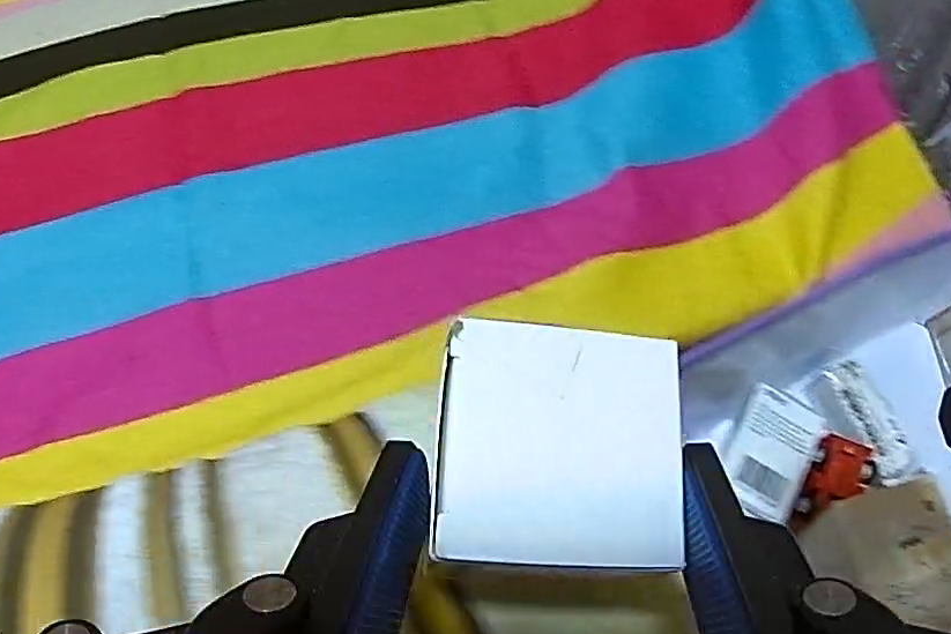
Q: In a top-bottom mirrored copy of this photo, which side shows the storage box near column 847, row 306, left or right?
A: Right.
Q: Would cropping away the left half of this picture keep the part of the bright striped cloth near column 212, row 75 in view?
A: No.
Q: From the viewpoint of someone looking back toward the camera, is the storage box near column 847, row 306 on their left or right?
A: Left.
